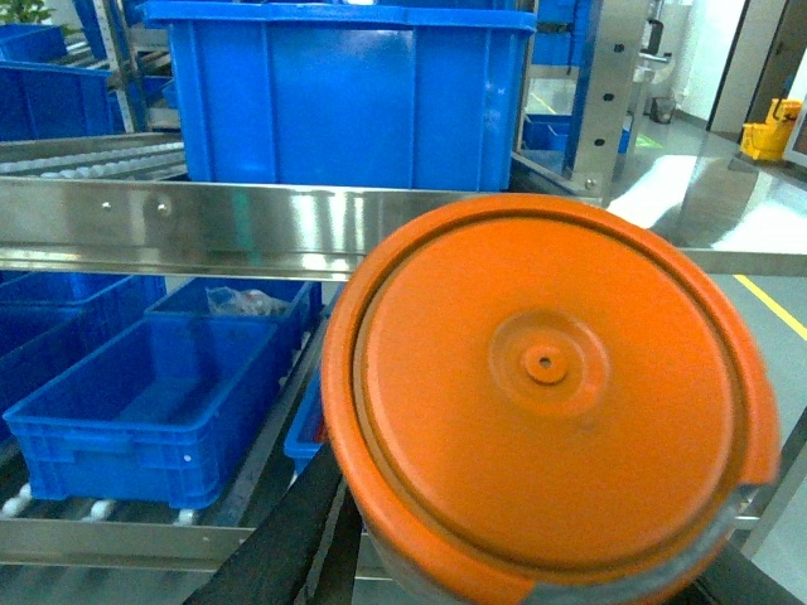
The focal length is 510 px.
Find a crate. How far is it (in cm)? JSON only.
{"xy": [424, 119], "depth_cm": 46.8}
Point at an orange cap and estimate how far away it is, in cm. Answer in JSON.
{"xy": [547, 396], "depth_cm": 6.5}
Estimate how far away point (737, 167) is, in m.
1.16
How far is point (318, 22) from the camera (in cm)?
43.6
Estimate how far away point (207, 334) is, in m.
1.14
